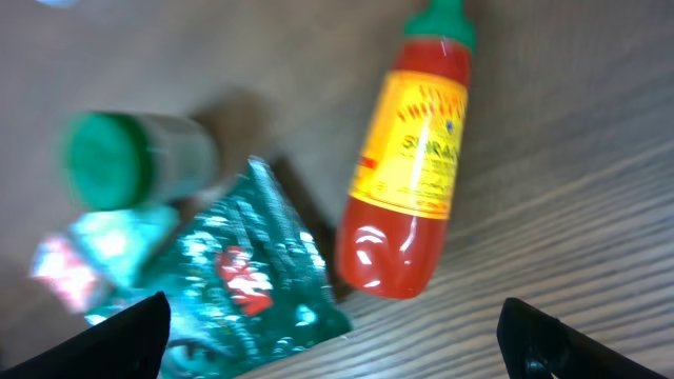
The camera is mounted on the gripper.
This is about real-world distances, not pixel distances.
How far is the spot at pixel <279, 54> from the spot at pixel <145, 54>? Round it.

0.14 metres

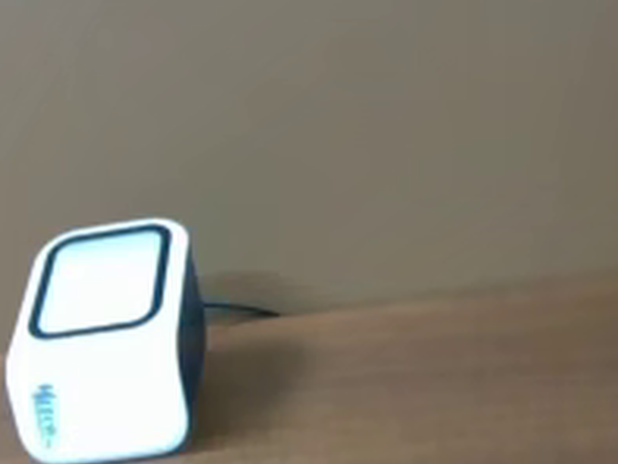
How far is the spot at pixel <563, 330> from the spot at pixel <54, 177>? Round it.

0.31 metres

